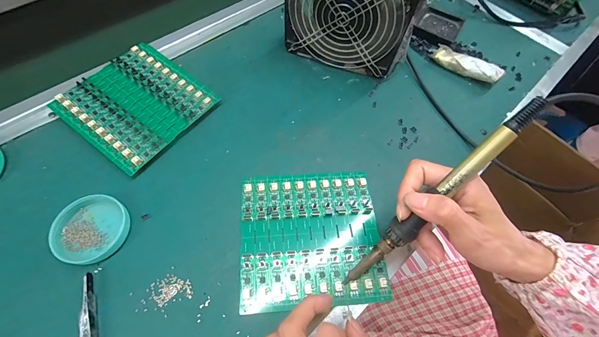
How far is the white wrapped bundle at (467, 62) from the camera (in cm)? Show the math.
Edge pixels: (432, 52), (500, 78)
Physical size ≈ 10.3 cm
Apparent size = √((500 − 432)² + (78 − 52)²) = 73 px
Focal length ≈ 280 px
Depth = focal length × physical size ÷ apparent size = 280 × 10.3 ÷ 73 = 39.5 cm
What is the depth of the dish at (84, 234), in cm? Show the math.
Edge pixels: (49, 228), (130, 228)
Physical size ≈ 7.9 cm
Apparent size = 130 − 49 = 81 px
Depth = focal length × physical size ÷ apparent size = 280 × 7.9 ÷ 81 = 27.3 cm
